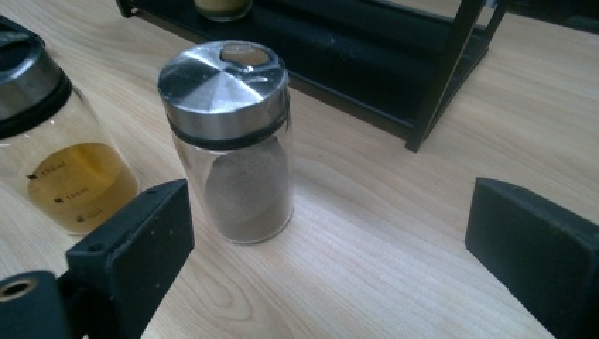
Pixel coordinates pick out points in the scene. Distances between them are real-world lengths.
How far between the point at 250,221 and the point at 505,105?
0.277 meters

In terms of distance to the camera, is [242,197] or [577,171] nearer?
[242,197]

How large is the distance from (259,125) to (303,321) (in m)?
0.118

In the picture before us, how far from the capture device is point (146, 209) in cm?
7.4

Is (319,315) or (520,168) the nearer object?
(319,315)

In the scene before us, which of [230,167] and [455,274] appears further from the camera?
[455,274]

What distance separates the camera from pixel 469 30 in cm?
18.1

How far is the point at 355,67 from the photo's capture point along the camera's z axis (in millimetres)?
306

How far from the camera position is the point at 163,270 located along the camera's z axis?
76 mm

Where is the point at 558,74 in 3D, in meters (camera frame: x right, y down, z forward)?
(0.286, -0.105, 0.336)

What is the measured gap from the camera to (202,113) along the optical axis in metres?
0.129

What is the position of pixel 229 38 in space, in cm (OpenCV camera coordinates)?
(-7.8, -14.6, 34.2)

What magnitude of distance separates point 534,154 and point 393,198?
0.137m

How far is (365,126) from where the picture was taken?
28.3 centimetres

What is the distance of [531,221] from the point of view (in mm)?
74

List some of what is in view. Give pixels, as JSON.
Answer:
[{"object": "glass shaker", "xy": [232, 141]}]

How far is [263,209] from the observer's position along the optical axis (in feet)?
0.599

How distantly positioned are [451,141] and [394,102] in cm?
6.2
